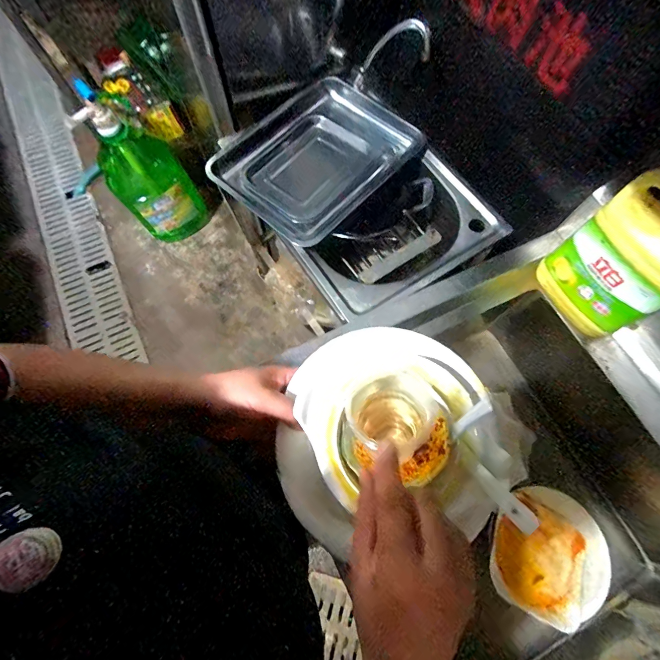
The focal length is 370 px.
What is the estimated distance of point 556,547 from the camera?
0.652 m

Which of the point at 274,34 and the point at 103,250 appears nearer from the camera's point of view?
the point at 274,34

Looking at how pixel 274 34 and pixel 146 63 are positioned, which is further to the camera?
pixel 146 63

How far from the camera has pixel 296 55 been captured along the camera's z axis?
2.898 feet

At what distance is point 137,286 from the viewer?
5.326ft

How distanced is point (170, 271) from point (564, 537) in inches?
62.47

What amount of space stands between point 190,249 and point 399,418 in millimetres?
1539

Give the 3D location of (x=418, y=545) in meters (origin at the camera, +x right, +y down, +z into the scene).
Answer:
(0.052, 0.127, 0.218)

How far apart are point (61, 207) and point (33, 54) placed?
65.8cm

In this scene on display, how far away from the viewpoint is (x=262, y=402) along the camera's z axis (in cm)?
34.0

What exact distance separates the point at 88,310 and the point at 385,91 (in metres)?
1.432

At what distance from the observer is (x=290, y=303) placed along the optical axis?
1.070 metres

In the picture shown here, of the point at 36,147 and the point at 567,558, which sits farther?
the point at 36,147

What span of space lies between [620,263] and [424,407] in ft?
1.140

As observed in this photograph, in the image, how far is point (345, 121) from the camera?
2.738ft

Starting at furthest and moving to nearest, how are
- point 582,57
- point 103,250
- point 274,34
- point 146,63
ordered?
point 103,250 → point 146,63 → point 274,34 → point 582,57

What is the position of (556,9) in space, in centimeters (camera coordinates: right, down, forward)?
(36.5, -51.6, 59.8)

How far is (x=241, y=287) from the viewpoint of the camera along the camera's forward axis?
5.097 ft

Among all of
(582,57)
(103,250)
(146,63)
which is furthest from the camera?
(103,250)

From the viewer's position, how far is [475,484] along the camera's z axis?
0.322 meters

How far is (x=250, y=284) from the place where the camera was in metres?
1.539

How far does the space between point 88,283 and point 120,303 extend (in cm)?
17.2

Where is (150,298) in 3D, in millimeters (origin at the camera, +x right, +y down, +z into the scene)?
(-773, -135, 1598)
